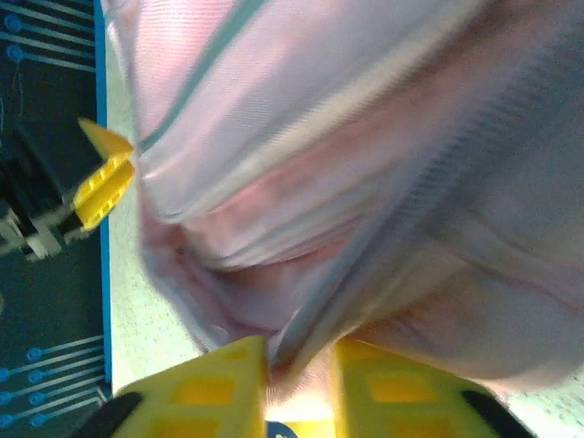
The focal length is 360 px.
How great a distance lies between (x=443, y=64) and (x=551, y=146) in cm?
4.2

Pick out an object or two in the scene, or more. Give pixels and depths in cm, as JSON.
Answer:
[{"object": "pink bag fabric", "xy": [365, 182], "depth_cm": 12.6}]

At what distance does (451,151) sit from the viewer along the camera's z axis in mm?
109

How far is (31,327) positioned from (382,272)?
613 mm

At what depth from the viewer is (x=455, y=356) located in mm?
111

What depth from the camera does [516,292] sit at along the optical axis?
0.373 ft

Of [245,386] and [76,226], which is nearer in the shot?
[245,386]

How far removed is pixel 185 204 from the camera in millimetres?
178

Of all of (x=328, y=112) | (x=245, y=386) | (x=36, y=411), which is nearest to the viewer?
(x=245, y=386)

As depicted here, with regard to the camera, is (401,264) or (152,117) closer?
(401,264)

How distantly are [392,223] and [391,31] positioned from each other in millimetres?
61

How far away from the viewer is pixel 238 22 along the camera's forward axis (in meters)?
0.152

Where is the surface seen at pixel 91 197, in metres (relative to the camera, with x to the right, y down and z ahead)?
(-0.155, -0.019, 0.273)

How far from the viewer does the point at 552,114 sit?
10.8 centimetres

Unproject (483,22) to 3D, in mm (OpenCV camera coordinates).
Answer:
(58, -61, 107)

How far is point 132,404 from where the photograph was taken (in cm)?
6.0

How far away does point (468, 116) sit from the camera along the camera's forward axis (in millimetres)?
109

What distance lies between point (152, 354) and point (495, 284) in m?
0.417
